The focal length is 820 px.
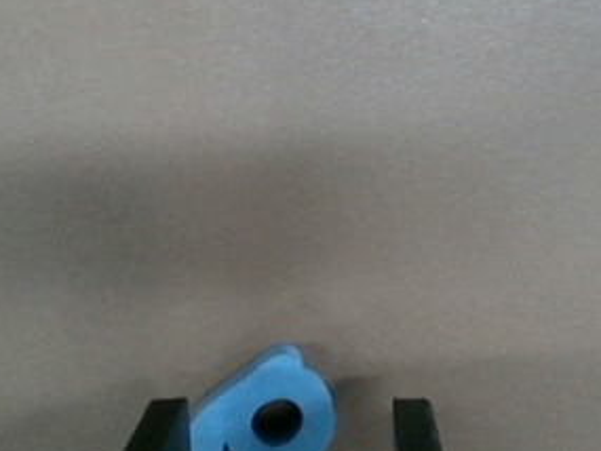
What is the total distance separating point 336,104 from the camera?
0.171 metres

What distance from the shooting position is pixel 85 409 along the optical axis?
0.611 feet

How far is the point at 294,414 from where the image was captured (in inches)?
7.09

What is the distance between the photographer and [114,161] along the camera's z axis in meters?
0.176

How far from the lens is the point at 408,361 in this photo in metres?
0.181

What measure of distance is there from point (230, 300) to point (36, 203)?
0.047m

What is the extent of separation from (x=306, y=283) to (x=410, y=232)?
2.5cm

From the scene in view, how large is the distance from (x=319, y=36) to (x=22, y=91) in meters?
0.064

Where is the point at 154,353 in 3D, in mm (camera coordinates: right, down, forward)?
(-32, 27, 183)

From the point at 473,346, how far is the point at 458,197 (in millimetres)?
33

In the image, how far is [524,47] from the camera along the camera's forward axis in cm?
16.7

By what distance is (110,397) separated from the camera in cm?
18.6

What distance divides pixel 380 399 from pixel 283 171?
0.054 meters

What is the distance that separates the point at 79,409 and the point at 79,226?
4.1cm

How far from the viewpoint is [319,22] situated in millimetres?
168

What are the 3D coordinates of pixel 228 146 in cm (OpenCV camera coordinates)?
(-1.5, -1.7, 17.4)

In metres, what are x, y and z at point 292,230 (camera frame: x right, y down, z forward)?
(-0.002, 0.001, 0.177)

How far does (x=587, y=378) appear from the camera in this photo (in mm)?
179
